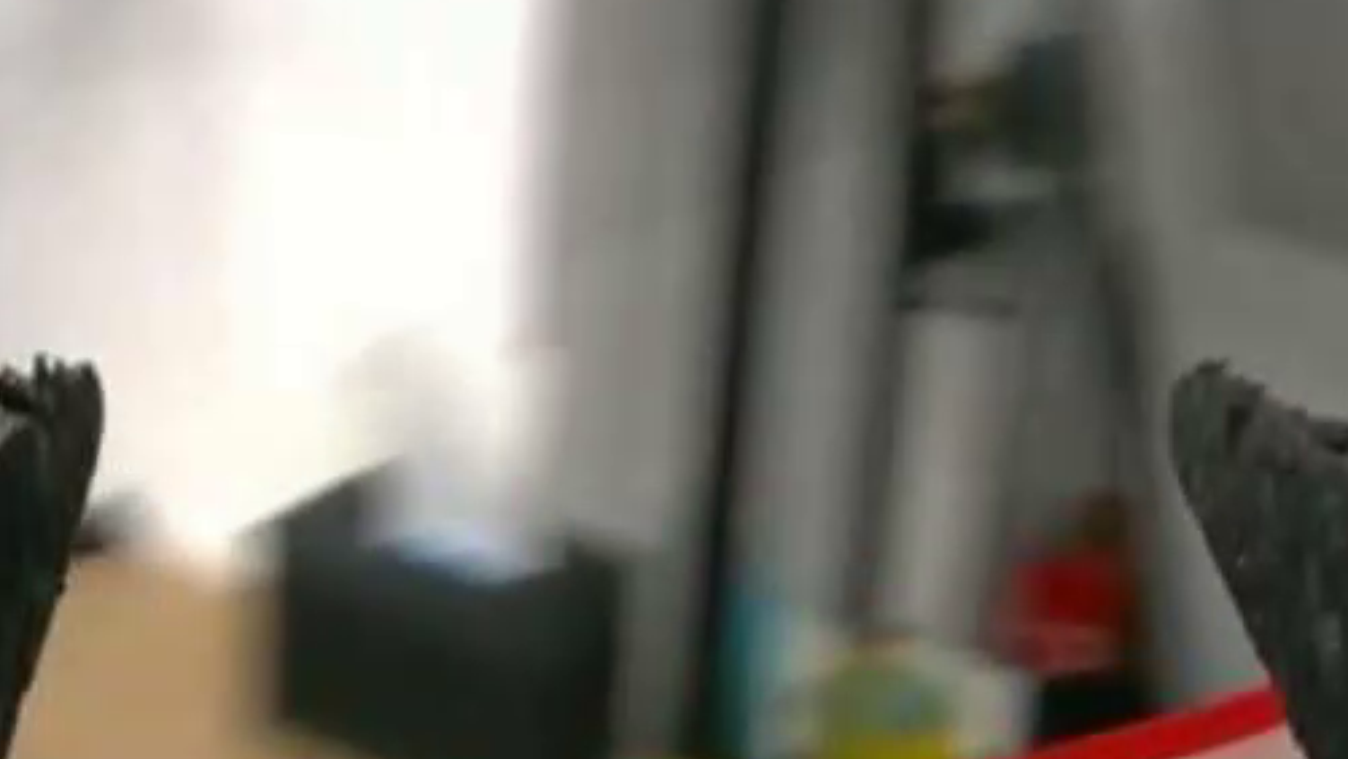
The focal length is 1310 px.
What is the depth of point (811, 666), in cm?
142.8
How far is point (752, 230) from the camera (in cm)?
85.8
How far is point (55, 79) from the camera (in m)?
0.949
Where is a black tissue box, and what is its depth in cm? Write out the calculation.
Pixel: (474, 684)
Opposite edges: (278, 591), (612, 704)
Apparent span = sqrt((612 - 278)**2 + (704 - 591)**2) = 353 px
Real span ~ 19.9 cm
Depth = focal length * real span / apparent span = 1310 * 19.9 / 353 = 73.8 cm
